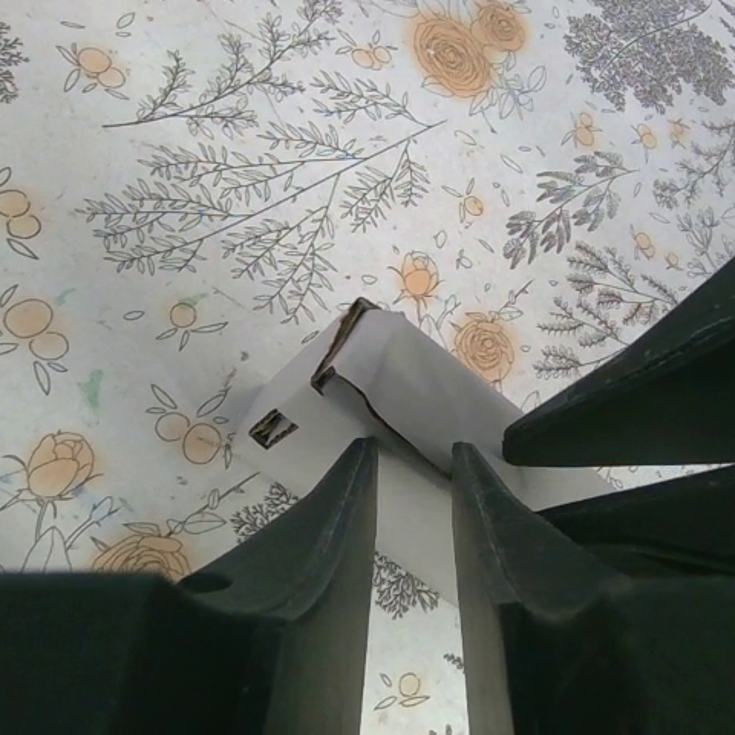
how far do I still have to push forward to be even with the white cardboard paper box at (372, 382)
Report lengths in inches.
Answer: 0.4
